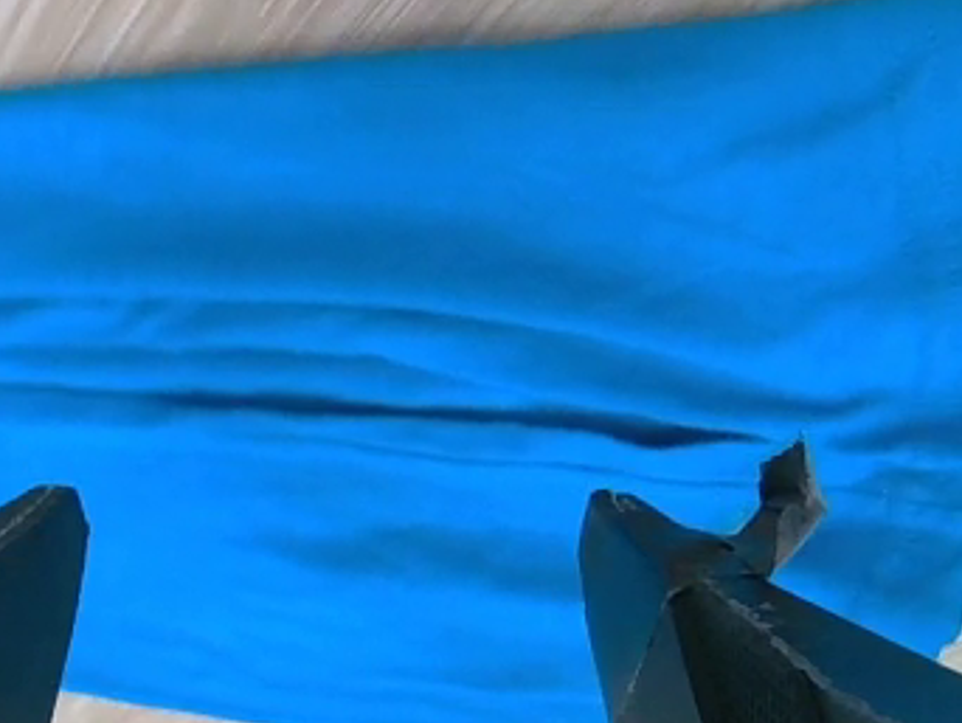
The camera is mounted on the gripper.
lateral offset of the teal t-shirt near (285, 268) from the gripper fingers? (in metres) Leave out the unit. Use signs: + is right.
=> -0.012
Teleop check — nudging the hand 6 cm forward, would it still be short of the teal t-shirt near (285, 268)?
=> yep
